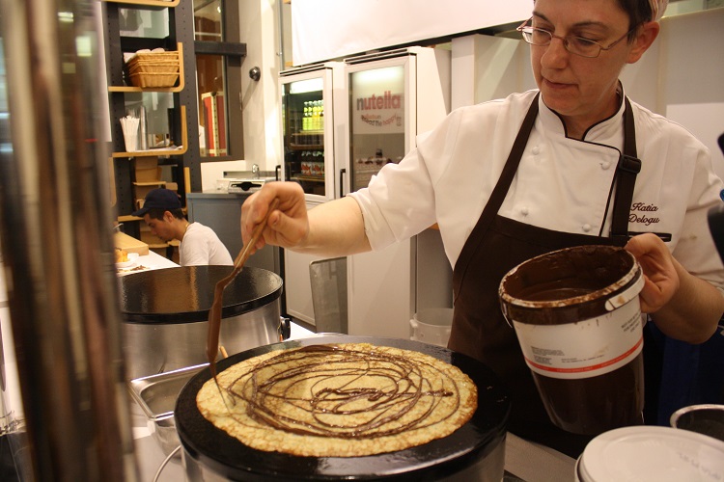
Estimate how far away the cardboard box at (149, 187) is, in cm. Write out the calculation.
Edge pixels: (133, 189), (166, 187)
Real span ≈ 30.4 cm
Span in pixels = √((166 - 133)² + (189 - 187)²) = 33 px
Focal length ≈ 610 px
Depth = focal length × real span / span in pixels = 610 × 30.4 / 33 = 561.9 cm
